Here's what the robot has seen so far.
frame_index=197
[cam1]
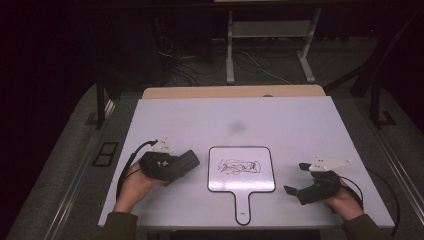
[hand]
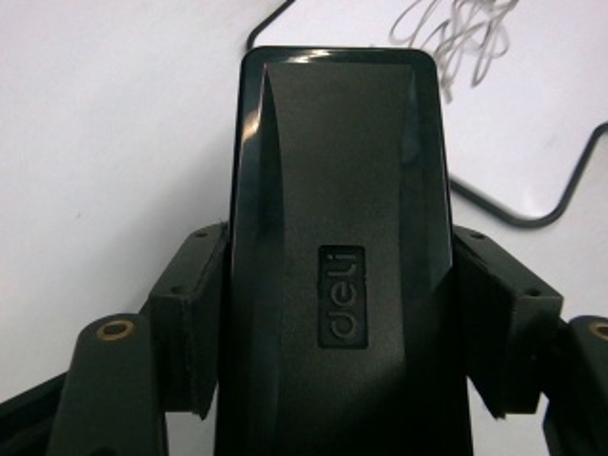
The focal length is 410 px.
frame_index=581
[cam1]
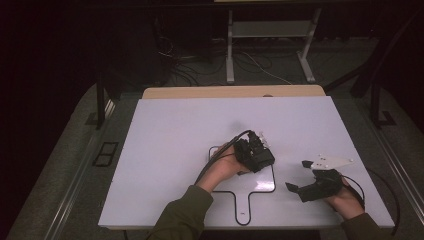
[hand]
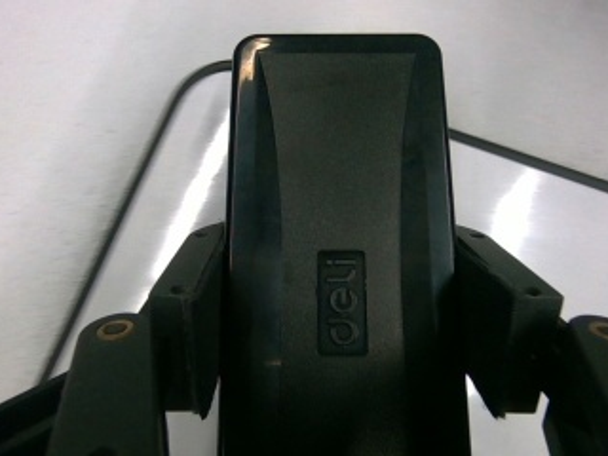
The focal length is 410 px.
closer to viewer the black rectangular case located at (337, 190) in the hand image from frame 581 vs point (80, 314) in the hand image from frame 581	the black rectangular case located at (337, 190) in the hand image from frame 581
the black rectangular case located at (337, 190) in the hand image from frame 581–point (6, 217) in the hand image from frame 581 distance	11.0 cm
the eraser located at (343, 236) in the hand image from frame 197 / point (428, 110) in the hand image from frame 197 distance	3.3 cm
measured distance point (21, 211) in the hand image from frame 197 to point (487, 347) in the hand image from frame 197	16.9 cm
